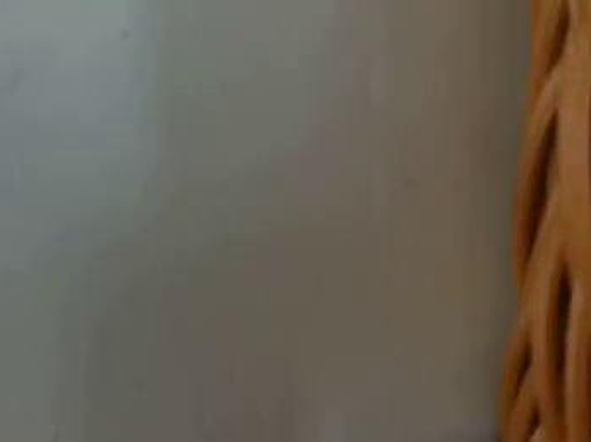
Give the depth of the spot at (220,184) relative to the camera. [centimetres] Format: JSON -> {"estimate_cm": 12.4}
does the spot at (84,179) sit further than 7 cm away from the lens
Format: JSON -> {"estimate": true}
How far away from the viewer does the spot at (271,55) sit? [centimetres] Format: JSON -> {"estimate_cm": 12.4}
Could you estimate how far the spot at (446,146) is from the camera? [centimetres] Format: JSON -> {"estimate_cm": 13.6}
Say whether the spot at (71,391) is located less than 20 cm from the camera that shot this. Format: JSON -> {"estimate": true}
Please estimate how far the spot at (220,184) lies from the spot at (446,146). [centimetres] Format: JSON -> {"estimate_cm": 3.1}
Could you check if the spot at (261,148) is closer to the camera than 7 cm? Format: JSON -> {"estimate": false}
